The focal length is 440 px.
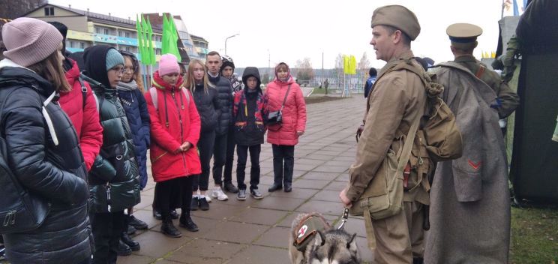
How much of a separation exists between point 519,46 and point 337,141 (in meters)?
7.53

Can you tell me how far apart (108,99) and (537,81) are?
481 centimetres

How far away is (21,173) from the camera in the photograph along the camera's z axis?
83.8 inches

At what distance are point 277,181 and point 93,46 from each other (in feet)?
11.9

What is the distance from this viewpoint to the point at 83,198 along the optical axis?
2461 millimetres

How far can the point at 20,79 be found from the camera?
2248 millimetres

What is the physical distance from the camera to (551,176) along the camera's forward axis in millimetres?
5395

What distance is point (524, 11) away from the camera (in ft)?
14.8

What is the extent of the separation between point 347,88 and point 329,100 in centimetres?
1763

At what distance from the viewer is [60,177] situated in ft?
7.48

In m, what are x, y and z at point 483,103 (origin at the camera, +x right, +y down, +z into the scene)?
(1.68, -0.24, 3.59)

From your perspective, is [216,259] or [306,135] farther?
[306,135]

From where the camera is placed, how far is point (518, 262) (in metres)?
4.04

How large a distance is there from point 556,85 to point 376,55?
353cm

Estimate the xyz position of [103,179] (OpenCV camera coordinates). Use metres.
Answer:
(-1.46, 0.40, 3.64)

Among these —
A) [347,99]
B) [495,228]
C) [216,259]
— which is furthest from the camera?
[347,99]

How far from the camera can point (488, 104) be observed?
11.9 feet

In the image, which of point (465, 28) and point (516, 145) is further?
point (516, 145)

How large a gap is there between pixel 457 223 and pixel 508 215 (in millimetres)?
398

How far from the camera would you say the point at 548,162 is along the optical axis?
17.6 ft

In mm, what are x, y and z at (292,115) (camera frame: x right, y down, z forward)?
(200, -257, 6656)

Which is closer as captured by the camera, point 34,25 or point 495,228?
point 34,25

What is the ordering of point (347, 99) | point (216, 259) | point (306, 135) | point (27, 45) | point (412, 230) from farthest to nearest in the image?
1. point (347, 99)
2. point (306, 135)
3. point (216, 259)
4. point (412, 230)
5. point (27, 45)
